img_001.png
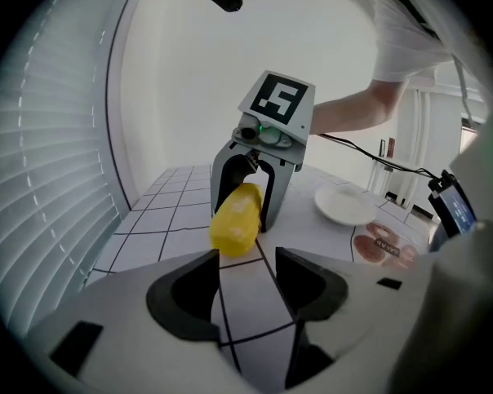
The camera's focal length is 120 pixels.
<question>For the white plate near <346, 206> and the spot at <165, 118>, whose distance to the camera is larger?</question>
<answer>The spot at <165, 118></answer>
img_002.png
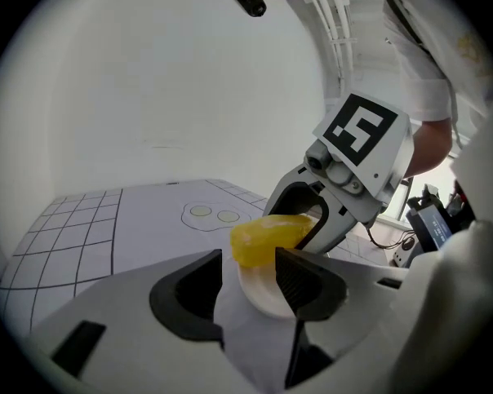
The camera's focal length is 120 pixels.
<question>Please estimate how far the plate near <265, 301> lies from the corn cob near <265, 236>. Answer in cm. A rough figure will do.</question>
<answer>Approx. 6 centimeters</answer>
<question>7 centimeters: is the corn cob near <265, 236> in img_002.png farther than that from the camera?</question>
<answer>Yes</answer>
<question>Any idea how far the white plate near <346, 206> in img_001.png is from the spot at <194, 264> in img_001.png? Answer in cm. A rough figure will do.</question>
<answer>Approx. 27 centimeters</answer>
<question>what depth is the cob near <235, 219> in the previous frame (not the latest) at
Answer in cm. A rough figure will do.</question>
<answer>Approx. 12 centimeters</answer>
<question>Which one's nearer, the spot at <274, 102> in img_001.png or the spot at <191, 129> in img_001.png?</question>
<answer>The spot at <274, 102> in img_001.png</answer>
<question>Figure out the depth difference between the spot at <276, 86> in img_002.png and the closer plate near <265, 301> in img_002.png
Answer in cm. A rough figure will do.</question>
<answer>Approx. 49 centimeters</answer>
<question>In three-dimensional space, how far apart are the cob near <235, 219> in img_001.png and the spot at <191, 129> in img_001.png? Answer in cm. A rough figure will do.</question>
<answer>Approx. 46 centimeters</answer>
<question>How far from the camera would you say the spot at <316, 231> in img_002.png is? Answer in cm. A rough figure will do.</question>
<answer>Approx. 11 centimeters</answer>
